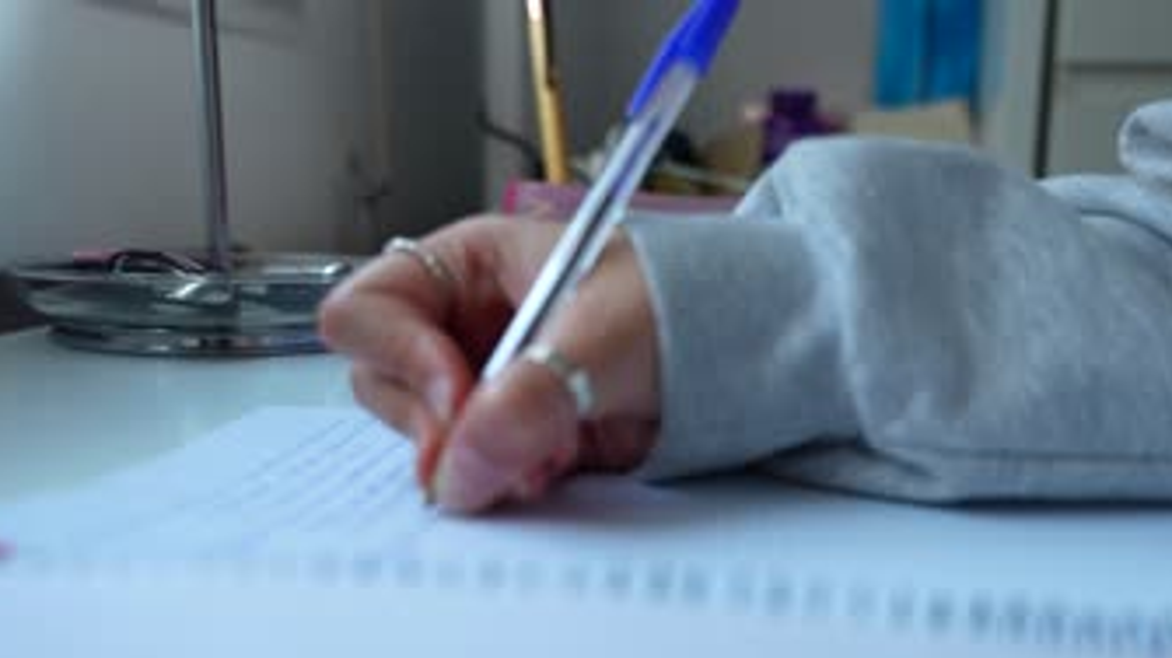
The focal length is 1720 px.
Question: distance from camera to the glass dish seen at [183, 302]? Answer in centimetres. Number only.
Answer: 78

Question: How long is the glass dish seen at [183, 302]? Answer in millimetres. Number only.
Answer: 155

